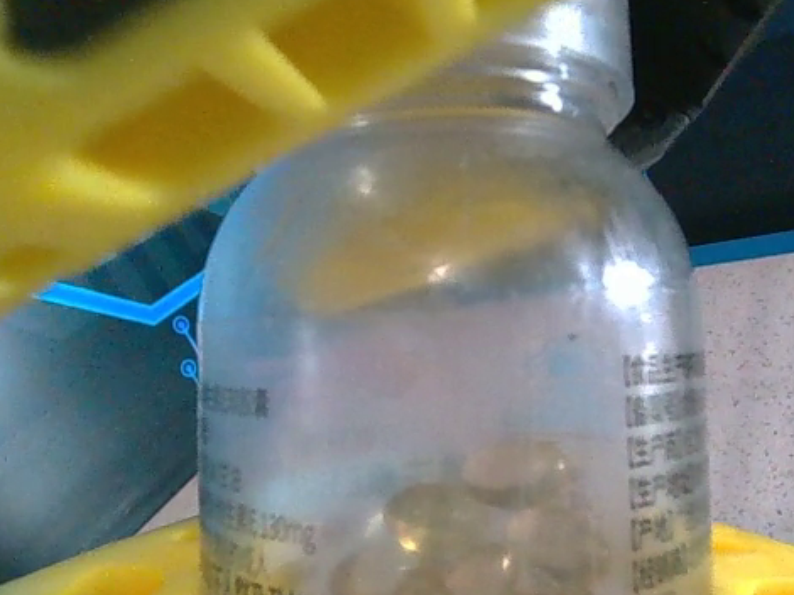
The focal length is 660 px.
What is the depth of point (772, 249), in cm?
59.1
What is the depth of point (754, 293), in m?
0.528
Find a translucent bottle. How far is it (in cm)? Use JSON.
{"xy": [446, 408], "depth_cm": 5.1}
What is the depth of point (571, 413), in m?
0.053
